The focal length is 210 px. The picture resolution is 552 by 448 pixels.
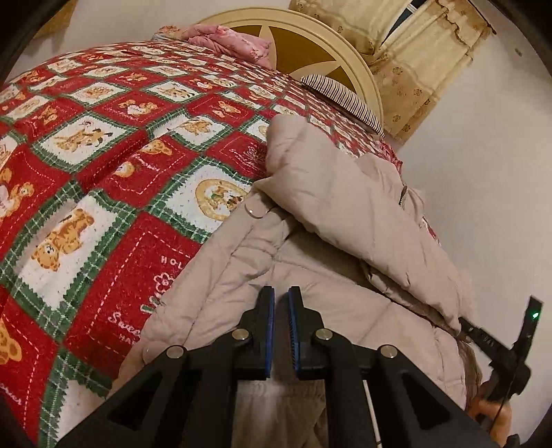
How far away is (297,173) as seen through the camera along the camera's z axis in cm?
14.0

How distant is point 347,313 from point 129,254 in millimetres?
139

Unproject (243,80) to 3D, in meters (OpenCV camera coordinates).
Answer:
(-0.093, -0.422, 0.463)

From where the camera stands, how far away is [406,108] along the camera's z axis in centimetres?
117.5

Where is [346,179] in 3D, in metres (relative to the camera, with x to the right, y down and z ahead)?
(0.057, -0.047, 0.167)

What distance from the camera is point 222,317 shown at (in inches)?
3.80

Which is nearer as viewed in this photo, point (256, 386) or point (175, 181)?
point (256, 386)

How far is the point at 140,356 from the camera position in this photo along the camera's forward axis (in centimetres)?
6.9

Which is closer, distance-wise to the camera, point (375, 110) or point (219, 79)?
point (219, 79)

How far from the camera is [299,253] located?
145mm

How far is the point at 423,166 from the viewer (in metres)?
1.487

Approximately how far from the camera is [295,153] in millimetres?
149

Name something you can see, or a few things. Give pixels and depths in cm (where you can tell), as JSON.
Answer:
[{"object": "beige quilted puffer coat", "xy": [328, 221], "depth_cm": 13.7}, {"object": "striped pillow", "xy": [342, 98], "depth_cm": 99.7}, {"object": "cream headboard", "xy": [311, 38]}]

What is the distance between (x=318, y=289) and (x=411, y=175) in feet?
6.357

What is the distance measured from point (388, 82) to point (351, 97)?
1.570ft

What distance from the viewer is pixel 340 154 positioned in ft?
0.618

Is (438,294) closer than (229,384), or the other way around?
(229,384)

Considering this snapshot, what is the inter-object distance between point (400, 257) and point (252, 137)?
0.210 meters
